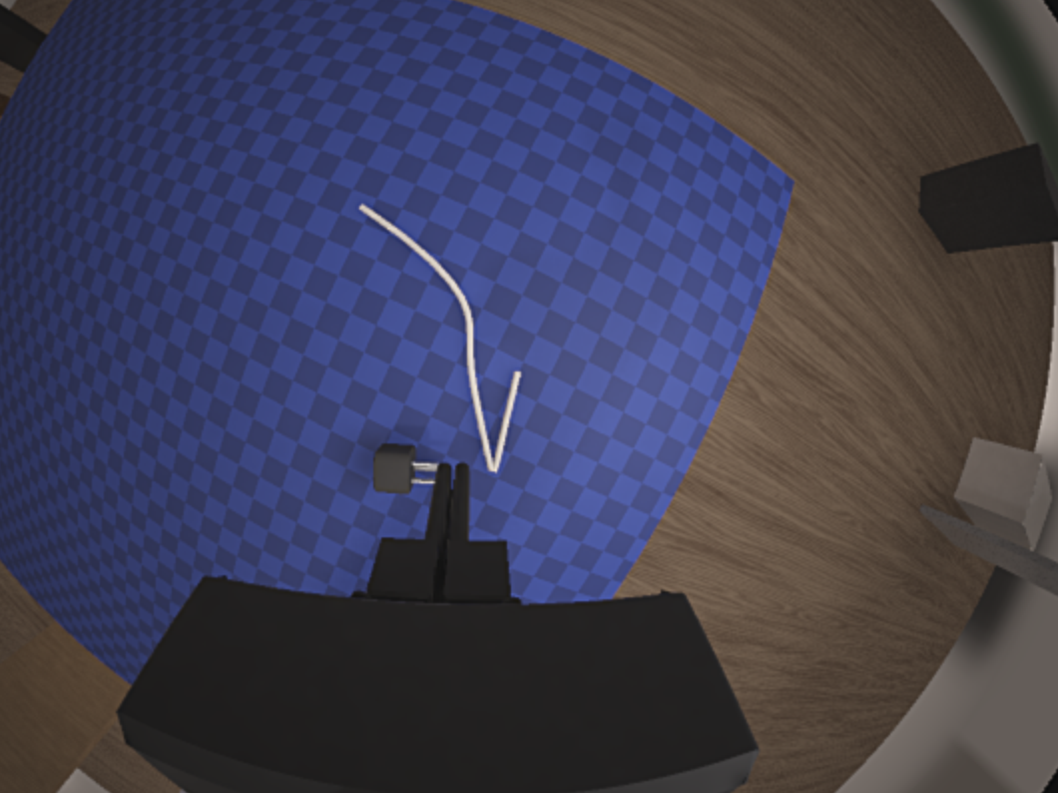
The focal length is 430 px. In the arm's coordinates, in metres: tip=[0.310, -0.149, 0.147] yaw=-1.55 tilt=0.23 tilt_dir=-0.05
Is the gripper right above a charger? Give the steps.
Charger: pixel (398, 468)
Where the gripper would land: (461, 421)
Error right in the picture ≈ -0.042 m
Error up in the picture ≈ -0.026 m
Picture right, in the arm's axes = (cos(yaw), sin(yaw)) = (cos(-1.55), sin(-1.55)) = (0.021, -1.000)
Picture up, in the arm's axes = (-sin(yaw), cos(yaw)) = (1.000, 0.021)
Move = error right × picture right + error up × picture up = -0.042 × (0.021, -1.000) + (-0.026) × (1.000, 0.021) = (-0.027, 0.041) m
New position = tip + move = (0.310, -0.149) + (-0.027, 0.041) = (0.283, -0.108) m
Distance to move = √((-0.027)² + 0.041²) = 0.049 m
Lined up (within 0.02 m)? 0.049 ≥ 0.02, so no
